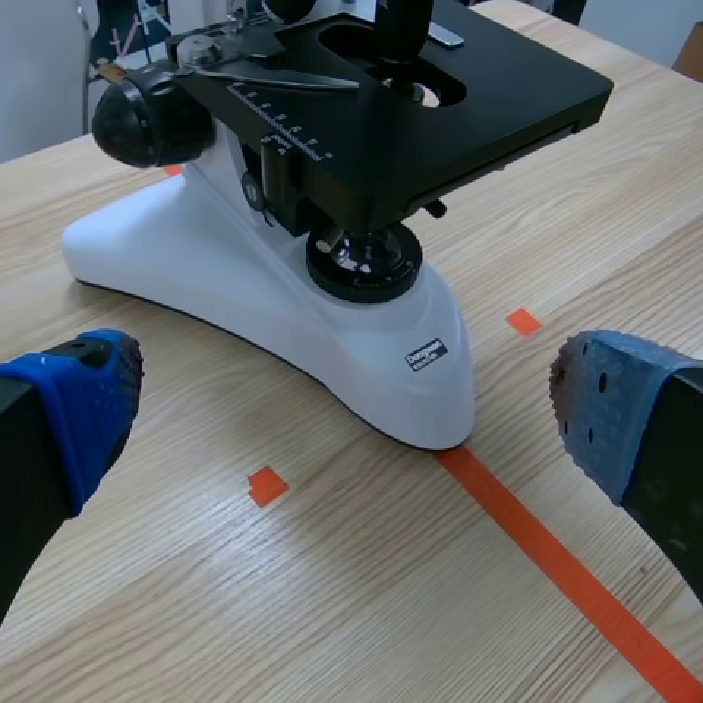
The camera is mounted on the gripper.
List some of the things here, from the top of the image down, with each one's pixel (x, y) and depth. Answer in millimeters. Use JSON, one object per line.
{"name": "white microscope", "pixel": [305, 136], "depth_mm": 208}
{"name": "orange tape", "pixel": [522, 321], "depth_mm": 402}
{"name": "orange tape", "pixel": [265, 484], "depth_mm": 327}

